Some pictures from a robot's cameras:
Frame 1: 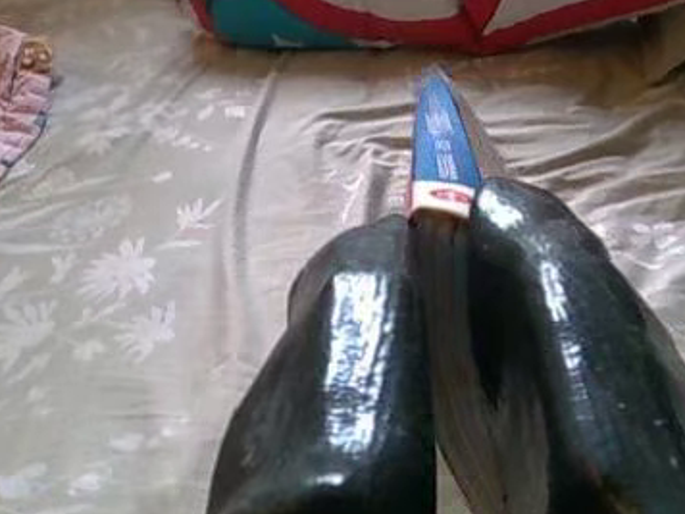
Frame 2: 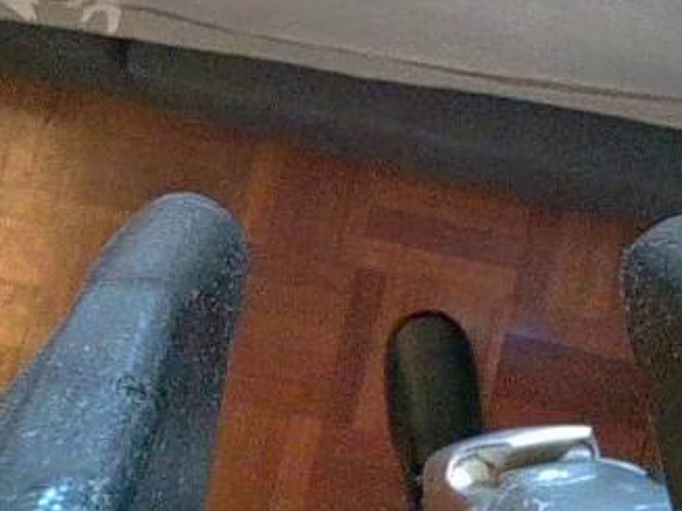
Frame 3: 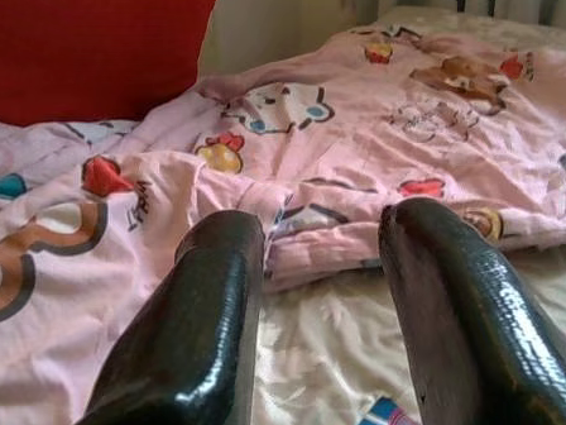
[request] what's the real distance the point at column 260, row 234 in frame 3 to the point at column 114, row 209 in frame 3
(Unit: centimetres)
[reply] 42.2
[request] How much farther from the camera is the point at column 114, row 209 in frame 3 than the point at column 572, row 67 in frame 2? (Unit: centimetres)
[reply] 19.5
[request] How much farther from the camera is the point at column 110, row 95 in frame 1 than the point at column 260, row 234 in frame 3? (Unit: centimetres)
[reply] 94.8
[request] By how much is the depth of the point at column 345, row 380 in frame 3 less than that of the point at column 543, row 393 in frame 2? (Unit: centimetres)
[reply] 25.6
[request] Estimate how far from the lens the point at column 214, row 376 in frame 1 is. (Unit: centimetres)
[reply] 59.7
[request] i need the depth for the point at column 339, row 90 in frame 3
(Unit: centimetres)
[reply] 84.4
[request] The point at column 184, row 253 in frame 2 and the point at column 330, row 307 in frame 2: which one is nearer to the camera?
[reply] point at column 184, row 253 in frame 2
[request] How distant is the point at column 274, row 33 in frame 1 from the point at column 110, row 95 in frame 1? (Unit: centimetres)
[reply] 23.1
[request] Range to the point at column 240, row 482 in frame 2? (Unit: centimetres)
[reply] 70.7
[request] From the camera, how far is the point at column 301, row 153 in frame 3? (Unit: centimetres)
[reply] 69.4
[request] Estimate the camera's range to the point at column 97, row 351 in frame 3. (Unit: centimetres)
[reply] 41.6
